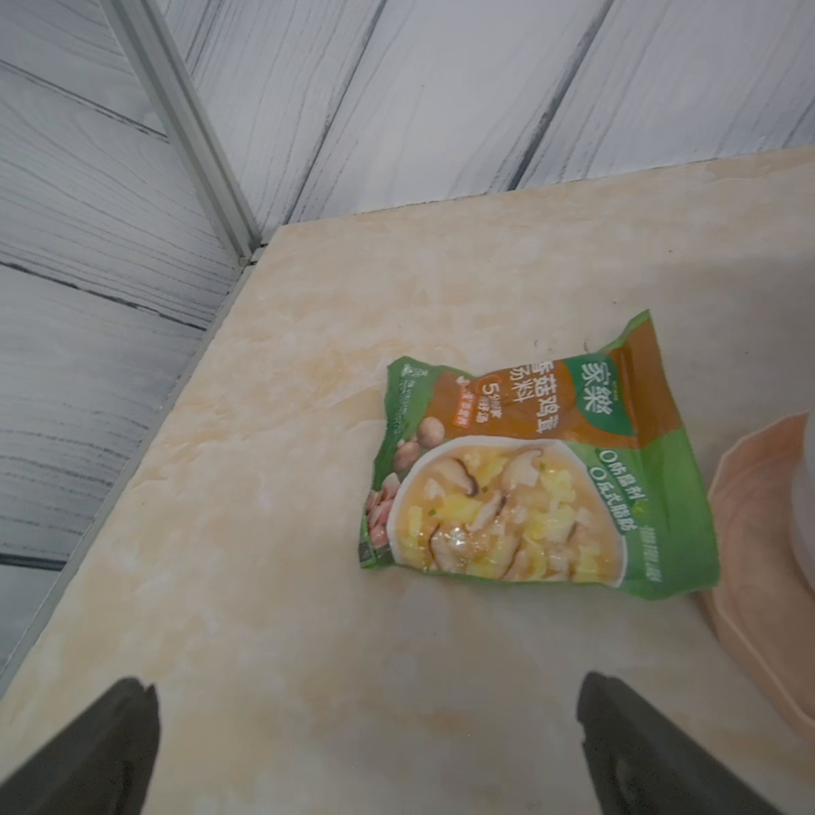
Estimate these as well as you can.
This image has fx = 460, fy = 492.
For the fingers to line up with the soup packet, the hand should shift 8 centimeters right.
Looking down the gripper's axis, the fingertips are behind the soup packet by 11 centimeters.
